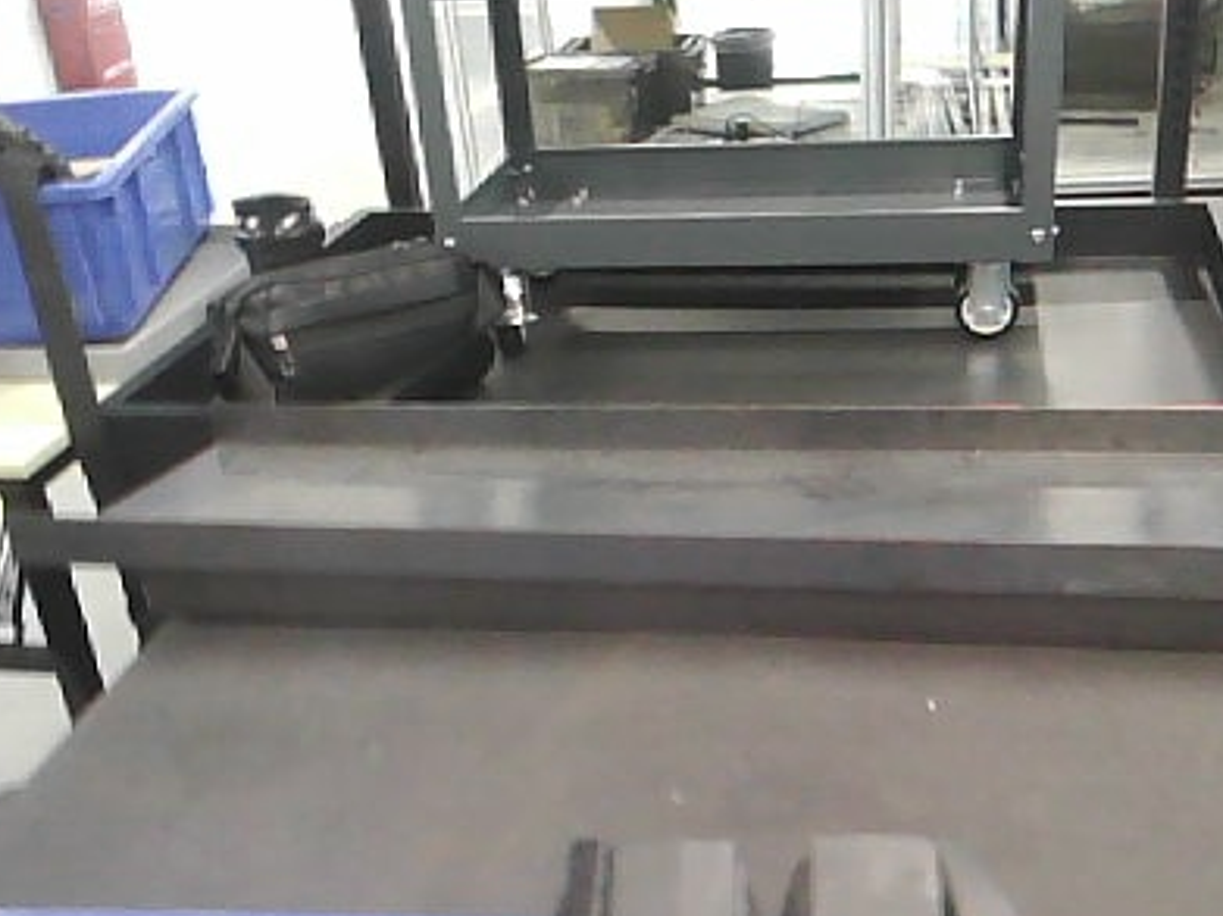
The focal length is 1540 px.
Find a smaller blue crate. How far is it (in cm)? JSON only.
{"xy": [129, 223], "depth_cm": 157.2}
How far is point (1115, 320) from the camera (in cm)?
175.6
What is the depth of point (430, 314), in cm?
159.5
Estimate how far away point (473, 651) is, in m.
1.049
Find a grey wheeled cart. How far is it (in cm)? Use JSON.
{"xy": [971, 201], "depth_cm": 171.2}
